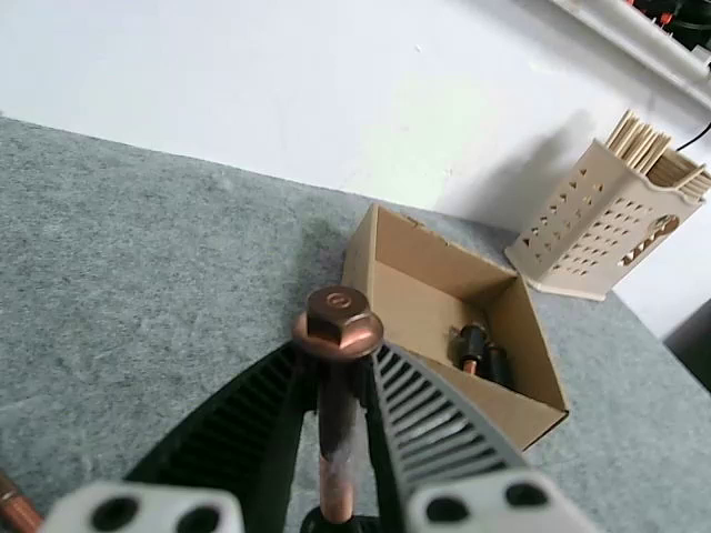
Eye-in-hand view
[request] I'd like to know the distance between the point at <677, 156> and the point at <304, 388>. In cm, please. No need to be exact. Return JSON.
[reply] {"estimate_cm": 56}
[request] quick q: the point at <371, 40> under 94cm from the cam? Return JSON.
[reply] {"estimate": true}
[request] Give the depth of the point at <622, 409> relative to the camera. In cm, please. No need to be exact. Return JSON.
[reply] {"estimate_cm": 45}
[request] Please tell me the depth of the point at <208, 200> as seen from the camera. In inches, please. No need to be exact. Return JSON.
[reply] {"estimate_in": 15}
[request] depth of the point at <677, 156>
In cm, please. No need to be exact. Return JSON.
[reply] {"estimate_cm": 53}
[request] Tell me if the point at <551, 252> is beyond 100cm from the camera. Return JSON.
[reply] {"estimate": false}
